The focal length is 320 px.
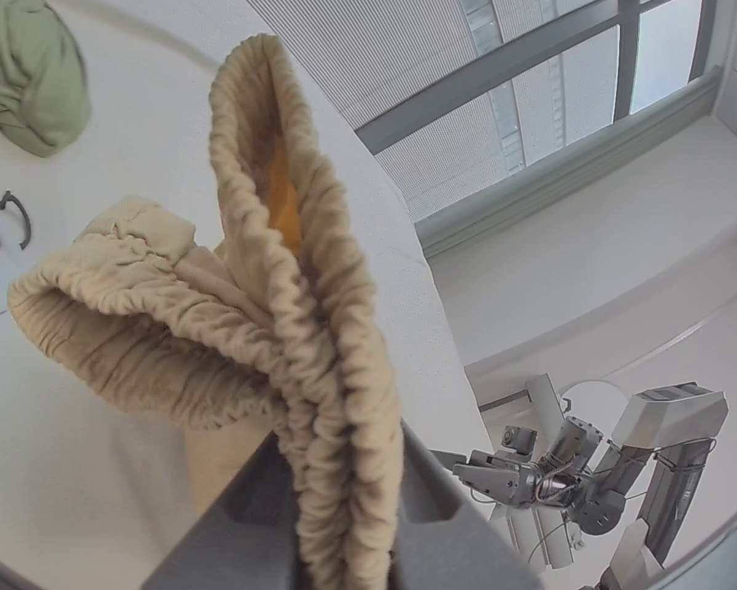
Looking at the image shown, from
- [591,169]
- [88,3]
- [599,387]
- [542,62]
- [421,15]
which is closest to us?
[88,3]

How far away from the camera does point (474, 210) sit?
6.002 ft

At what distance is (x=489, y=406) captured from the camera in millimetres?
2446

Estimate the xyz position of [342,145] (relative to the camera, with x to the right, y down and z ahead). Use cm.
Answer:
(-7.6, -46.8, 92.3)

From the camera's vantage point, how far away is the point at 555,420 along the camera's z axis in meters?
2.041

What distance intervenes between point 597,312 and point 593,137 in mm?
1092

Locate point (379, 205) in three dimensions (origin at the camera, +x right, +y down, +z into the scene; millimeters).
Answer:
(39, -290, 1010)

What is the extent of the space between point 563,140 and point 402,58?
1.268 meters

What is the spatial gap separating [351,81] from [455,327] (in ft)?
5.277

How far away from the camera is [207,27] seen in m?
0.376

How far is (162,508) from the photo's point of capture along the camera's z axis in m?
0.153

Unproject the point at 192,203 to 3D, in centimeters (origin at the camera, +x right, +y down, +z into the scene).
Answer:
(-16.4, -8.1, 26.0)

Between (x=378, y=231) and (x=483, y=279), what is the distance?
1472mm

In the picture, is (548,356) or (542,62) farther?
(548,356)

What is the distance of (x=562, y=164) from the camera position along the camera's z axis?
164.5cm

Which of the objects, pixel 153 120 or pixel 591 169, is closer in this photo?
pixel 153 120

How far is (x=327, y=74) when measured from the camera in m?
1.117

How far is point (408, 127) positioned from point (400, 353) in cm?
113.9

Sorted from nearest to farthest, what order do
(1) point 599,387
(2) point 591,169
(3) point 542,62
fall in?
(3) point 542,62 < (2) point 591,169 < (1) point 599,387

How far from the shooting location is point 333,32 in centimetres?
95.7

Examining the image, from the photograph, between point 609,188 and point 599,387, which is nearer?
point 609,188

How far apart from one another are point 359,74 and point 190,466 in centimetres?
144.3

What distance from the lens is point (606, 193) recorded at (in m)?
1.835
